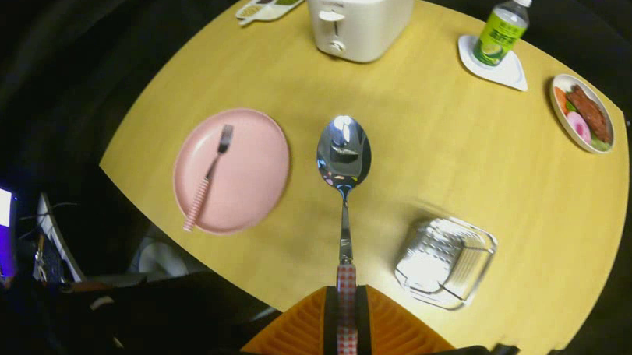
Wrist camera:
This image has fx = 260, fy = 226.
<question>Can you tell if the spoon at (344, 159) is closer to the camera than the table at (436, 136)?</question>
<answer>yes</answer>
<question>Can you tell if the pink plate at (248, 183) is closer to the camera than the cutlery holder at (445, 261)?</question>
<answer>no</answer>
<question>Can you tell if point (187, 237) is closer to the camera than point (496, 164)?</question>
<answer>no</answer>
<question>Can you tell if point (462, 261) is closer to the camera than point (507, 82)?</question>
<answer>yes</answer>
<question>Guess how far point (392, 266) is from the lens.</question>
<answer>30.6 cm or so.</answer>
